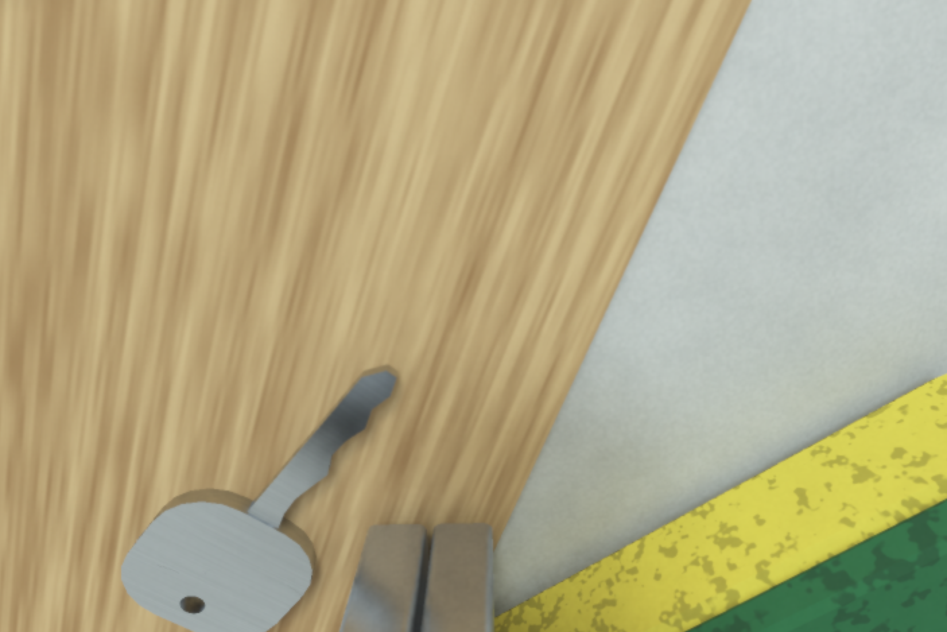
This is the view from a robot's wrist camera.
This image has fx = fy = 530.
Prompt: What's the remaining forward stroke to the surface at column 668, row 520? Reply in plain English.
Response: 6 mm or so.

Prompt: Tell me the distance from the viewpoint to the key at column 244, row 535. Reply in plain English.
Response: Its depth is about 83 mm.

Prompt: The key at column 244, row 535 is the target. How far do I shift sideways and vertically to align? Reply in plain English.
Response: 29 mm to the left and 10 mm up.

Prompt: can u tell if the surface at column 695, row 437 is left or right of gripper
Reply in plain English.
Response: Right, I think.

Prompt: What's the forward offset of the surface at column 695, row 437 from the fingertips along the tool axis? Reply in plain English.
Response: The surface at column 695, row 437: 6 mm.

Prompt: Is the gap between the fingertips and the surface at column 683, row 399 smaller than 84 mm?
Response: yes

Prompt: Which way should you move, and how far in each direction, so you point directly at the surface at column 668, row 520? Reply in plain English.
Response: Slide 42 mm to the right and 4 mm up.

